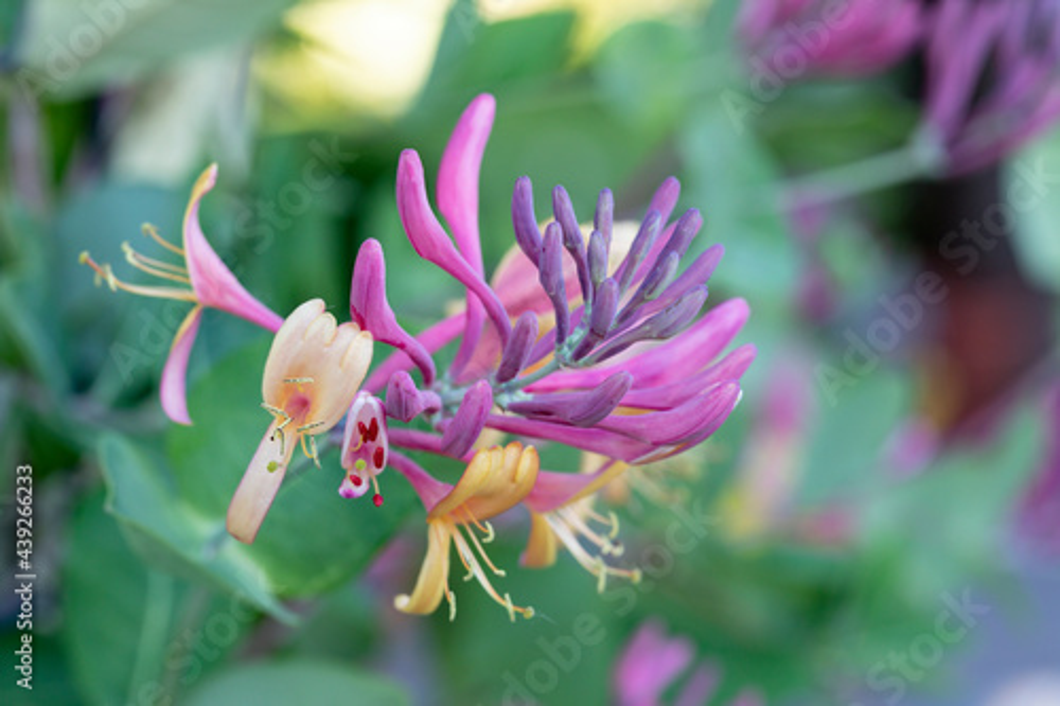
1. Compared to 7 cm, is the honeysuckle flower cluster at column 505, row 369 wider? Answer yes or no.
no
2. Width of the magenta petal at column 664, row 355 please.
0.4 cm
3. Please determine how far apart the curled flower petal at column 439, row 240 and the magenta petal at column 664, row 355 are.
2.5 cm
